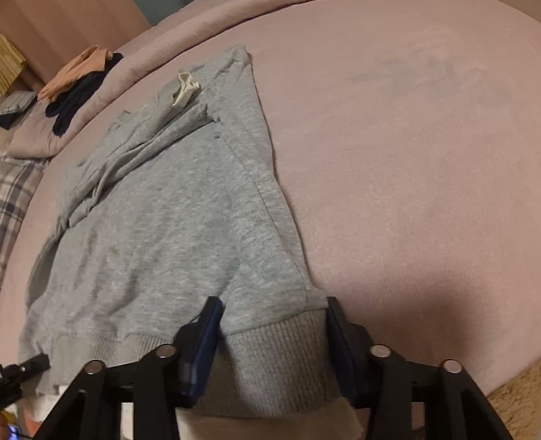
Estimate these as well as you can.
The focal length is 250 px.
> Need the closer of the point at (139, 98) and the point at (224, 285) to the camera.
The point at (224, 285).
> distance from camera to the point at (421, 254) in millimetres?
105 mm.
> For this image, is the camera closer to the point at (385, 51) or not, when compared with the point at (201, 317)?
No.
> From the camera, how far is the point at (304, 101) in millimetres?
200 mm.
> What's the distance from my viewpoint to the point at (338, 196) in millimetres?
139 mm.
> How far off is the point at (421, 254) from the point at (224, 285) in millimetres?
102 mm.
